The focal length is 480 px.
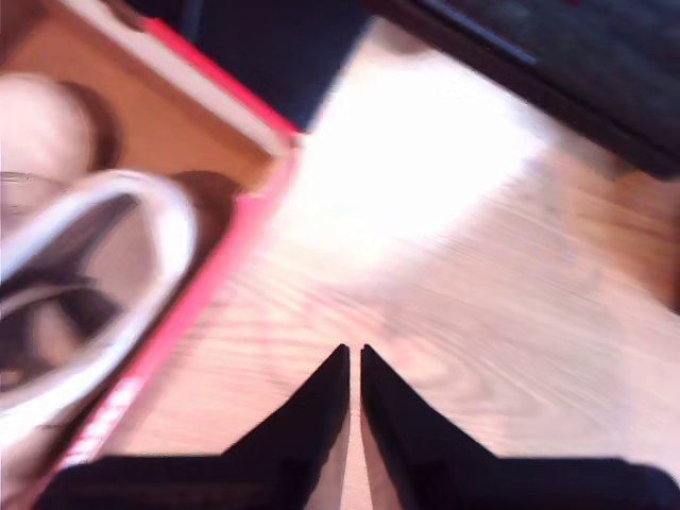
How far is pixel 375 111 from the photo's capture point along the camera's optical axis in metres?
0.346

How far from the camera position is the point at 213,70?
218 mm

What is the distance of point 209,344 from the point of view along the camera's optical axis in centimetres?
31.2

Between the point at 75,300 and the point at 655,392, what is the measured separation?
40.4 centimetres

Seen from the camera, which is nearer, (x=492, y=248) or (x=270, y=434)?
(x=270, y=434)

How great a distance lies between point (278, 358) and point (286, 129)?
0.161 meters

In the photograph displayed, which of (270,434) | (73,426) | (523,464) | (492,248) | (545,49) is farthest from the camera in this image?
(492,248)

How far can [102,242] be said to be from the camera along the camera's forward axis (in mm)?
306

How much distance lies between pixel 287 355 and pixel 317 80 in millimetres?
189

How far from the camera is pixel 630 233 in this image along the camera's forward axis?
0.366 m

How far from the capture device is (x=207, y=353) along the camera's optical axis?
1.022 feet

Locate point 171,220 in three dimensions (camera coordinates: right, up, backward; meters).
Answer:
(-0.090, 0.018, -0.250)

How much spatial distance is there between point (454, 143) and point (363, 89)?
0.249ft

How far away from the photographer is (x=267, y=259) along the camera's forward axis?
323 millimetres

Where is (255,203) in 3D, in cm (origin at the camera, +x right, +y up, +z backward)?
(-4.6, 2.6, -24.3)

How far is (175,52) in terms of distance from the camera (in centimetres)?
21.9

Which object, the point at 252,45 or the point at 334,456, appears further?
the point at 252,45

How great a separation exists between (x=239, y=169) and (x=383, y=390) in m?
0.252

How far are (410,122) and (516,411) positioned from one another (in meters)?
0.217

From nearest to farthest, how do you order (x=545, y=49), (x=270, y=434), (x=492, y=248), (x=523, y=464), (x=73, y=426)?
(x=523, y=464) → (x=270, y=434) → (x=545, y=49) → (x=73, y=426) → (x=492, y=248)

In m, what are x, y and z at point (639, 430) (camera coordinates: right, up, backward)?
(0.212, -0.127, -0.351)

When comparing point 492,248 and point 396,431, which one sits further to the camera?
point 492,248

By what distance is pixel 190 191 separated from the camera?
0.317 meters
